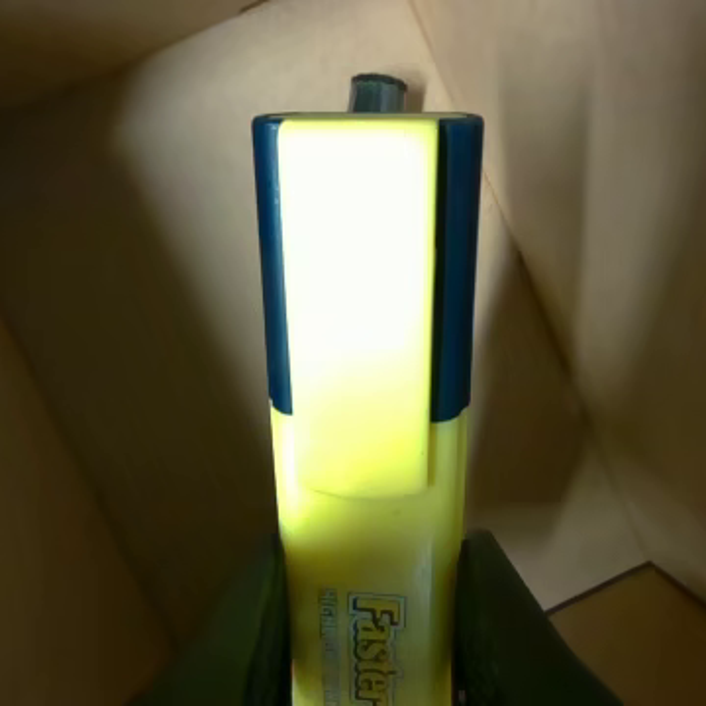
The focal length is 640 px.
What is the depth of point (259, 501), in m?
0.172
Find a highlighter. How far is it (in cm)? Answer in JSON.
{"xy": [365, 169], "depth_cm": 6.1}
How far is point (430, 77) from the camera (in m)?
0.165
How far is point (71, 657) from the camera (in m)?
0.132
